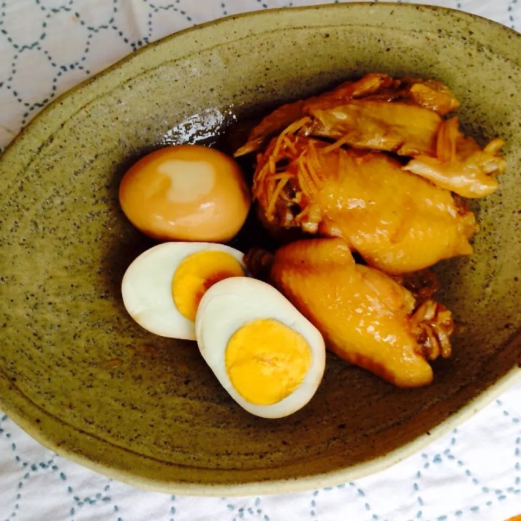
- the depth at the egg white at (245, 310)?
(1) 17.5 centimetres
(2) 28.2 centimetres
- 2
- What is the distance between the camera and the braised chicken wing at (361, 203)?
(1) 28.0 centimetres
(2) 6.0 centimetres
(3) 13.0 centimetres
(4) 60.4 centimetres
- 1
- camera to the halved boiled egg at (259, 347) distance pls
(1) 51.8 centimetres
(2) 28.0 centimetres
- 2
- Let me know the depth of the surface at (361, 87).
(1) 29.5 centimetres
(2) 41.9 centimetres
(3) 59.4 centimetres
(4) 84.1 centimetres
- 1
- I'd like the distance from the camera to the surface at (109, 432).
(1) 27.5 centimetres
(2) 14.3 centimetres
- 1
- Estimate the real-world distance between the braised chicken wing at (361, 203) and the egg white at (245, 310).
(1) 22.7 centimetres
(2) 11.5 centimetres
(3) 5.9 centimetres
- 3
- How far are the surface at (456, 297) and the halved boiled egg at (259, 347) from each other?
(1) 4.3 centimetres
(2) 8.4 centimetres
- 2
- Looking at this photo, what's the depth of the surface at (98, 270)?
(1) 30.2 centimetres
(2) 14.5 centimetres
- 1
